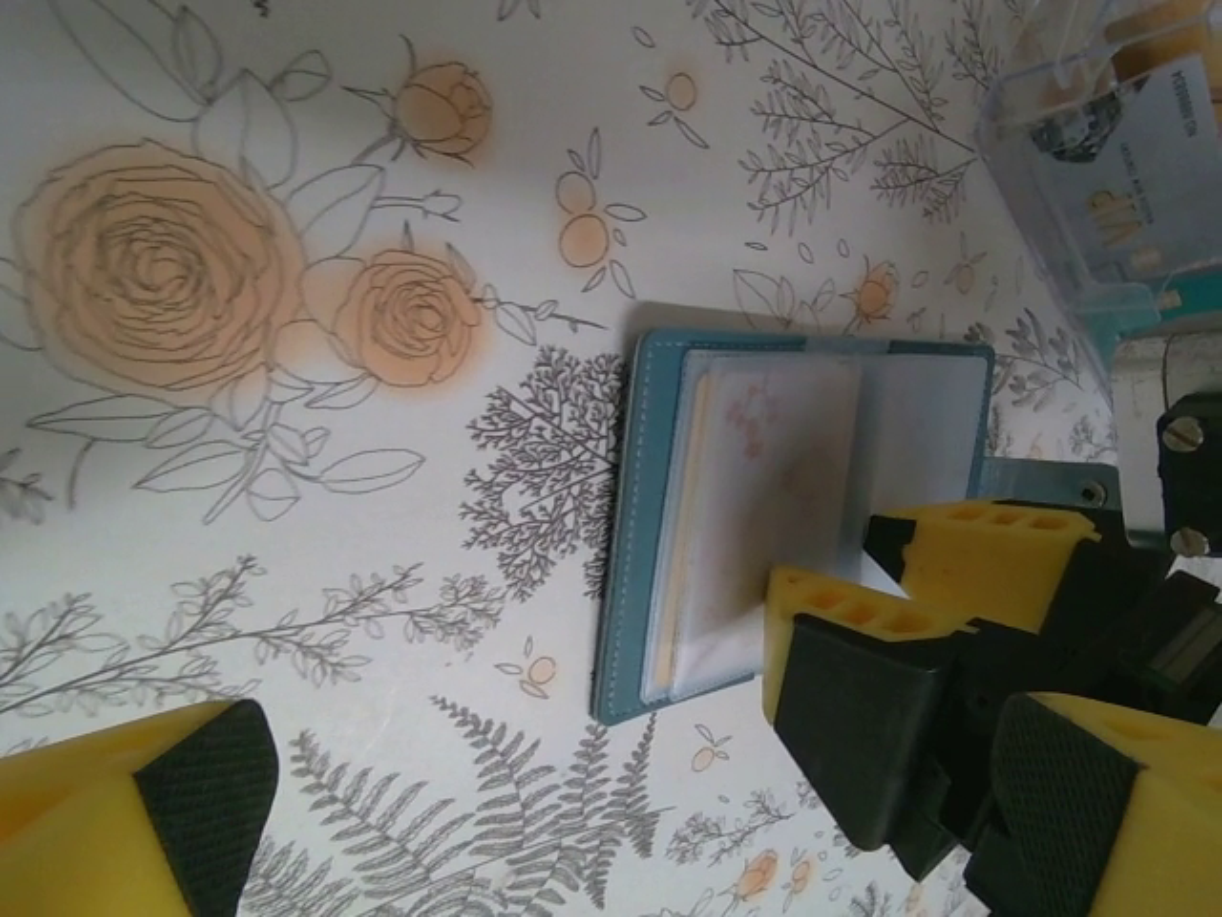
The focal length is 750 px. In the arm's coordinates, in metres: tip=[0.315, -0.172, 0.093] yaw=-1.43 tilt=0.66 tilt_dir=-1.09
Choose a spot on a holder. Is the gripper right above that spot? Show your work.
Holder: pixel (631, 537)
Where the gripper would land: (408, 554)
Error right in the image ≈ 0.052 m
Error up in the image ≈ -0.005 m, after correcting for the viewing angle (in raw pixels, the point is above the landing spot)
Image right, in the arm's axes = (cos(yaw), sin(yaw)) = (cos(-1.43), sin(-1.43)) = (0.140, -0.990)
Image up, in the arm's axes = (-sin(yaw), cos(yaw)) = (0.990, 0.140)
Move = error right × image right + error up × image up = 0.052 × (0.140, -0.990) + (-0.005) × (0.990, 0.140) = (0.002, -0.052) m
New position = tip + move = (0.315, -0.172) + (0.002, -0.052) = (0.317, -0.224) m
Length of the move = √(0.002² + (-0.052)²) = 0.052 m
Lined up (within 0.02 m)? 0.052 ≥ 0.02, so no
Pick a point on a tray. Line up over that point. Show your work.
Tray: pixel (1117, 153)
Where the gripper would land: (408, 554)
Error right in the image ≈ 0.222 m
Error up in the image ≈ 0.091 m
Image right, in the arm's axes = (cos(yaw), sin(yaw)) = (cos(-1.43), sin(-1.43)) = (0.140, -0.990)
Image up, in the arm's axes = (-sin(yaw), cos(yaw)) = (0.990, 0.140)
Move = error right × image right + error up × image up = 0.222 × (0.140, -0.990) + 0.091 × (0.990, 0.140) = (0.121, -0.207) m
New position = tip + move = (0.315, -0.172) + (0.121, -0.207) = (0.436, -0.379) m
Length of the move = √(0.121² + (-0.207)²) = 0.240 m
Lined up already (within 0.02 m)? 0.240 ≥ 0.02, so no
